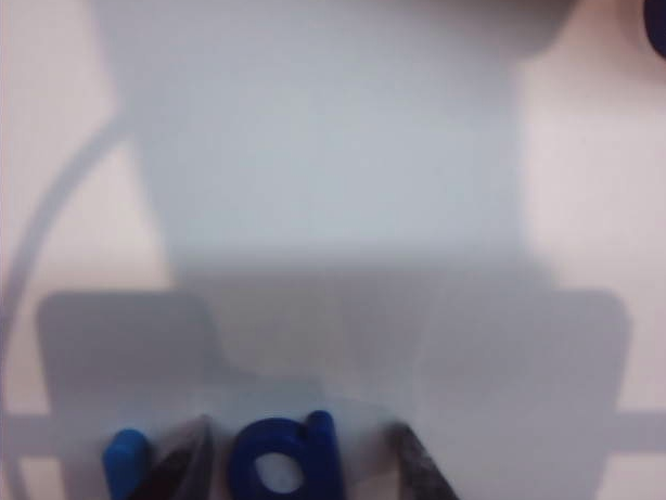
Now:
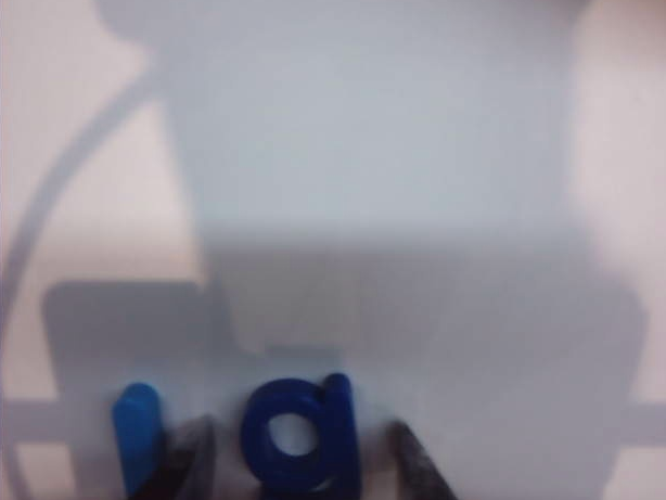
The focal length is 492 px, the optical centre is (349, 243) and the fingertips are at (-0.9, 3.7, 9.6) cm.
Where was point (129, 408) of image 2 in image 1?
[119, 453]
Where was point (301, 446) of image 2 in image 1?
[286, 483]
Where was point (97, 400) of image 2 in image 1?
[88, 448]
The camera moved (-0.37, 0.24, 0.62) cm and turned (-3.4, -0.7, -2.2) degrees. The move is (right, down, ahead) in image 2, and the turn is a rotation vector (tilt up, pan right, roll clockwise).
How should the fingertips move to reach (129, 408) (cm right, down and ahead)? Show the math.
In image 1: (119, 453)
Lens distortion: small
With the camera's turn undone = (119, 453) rotated by (3.4, 0.7, 2.2) degrees = (124, 410)
Disparity in x = 124 − 129 = -5 px, too small to triangulate
Estimated depth ≈ 9.2 cm
Right of the camera = (x − centre x) × depth ÷ focal length = (129 − 349) × 9.2 ÷ 492 = -4.1 cm
Down from the camera = (y − centre y) × depth ÷ focal length = (408 − 243) × 9.2 ÷ 492 = 3.1 cm
Offset = (right, down, depth) − fingertips = (-4.1, 3.1, 9.2) − (-0.9, 3.7, 9.6) = (-3.2, -0.6, -0.4) cm
If I closed now, would that point be between the fingertips? maybe
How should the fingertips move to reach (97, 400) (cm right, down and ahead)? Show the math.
In image 1: (88, 448)
Lens distortion: small
With the camera's turn undone = (88, 448) rotated by (3.4, 0.7, 2.2) degrees = (94, 404)
Disparity in y = 404 − 400 = 4 px, too small to triangulate
Estimated depth ≈ 9.7 cm
Right of the camera = (x − centre x) × depth ÷ focal length = (97 − 349) × 9.7 ÷ 492 = -5.0 cm
Down from the camera = (y − centre y) × depth ÷ focal length = (400 − 243) × 9.7 ÷ 492 = 3.1 cm
Offset = (right, down, depth) − fingertips = (-5.0, 3.1, 9.7) − (-0.9, 3.7, 9.6) = (-4.1, -0.6, 0.1) cm
If I closed now, would that point be between the fingertips? maybe
